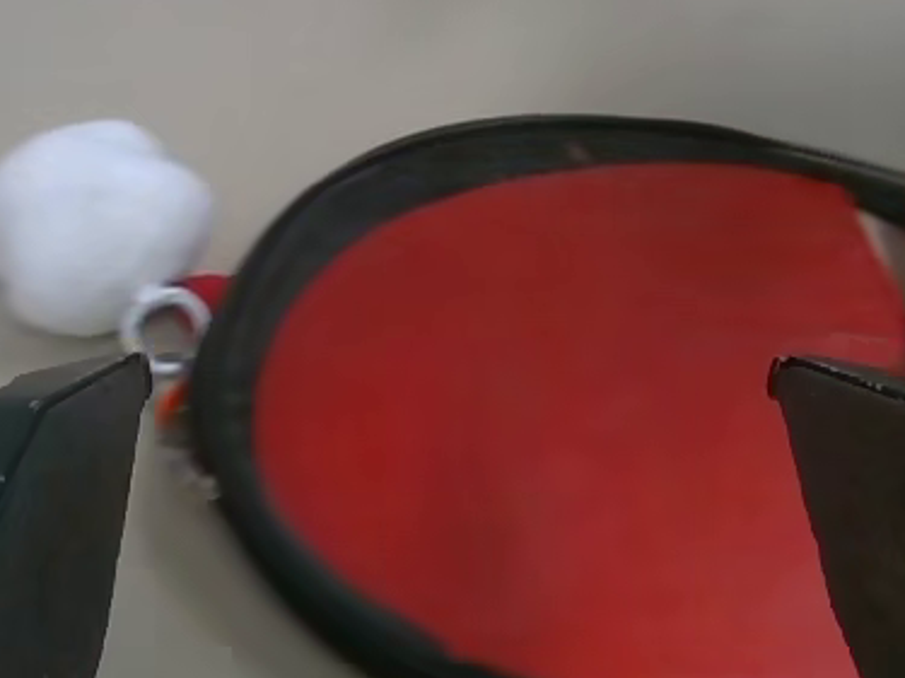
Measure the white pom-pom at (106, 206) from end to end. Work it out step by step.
True size ≈ 5.5 cm
Opposite edges: (3, 287), (168, 158)
Size in pixels = √((168 - 3)² + (287 - 158)²) = 209 px
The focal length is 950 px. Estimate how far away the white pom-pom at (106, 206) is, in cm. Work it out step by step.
Depth = focal length × true size / size in pixels = 950 × 5.5 / 209 = 25.0 cm
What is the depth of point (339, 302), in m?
0.234
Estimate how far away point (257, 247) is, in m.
0.244
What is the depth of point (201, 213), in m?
0.255
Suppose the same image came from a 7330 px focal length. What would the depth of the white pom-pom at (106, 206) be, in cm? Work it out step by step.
Depth = focal length × true size / size in pixels = 7330 × 5.5 / 209 = 192.9 cm
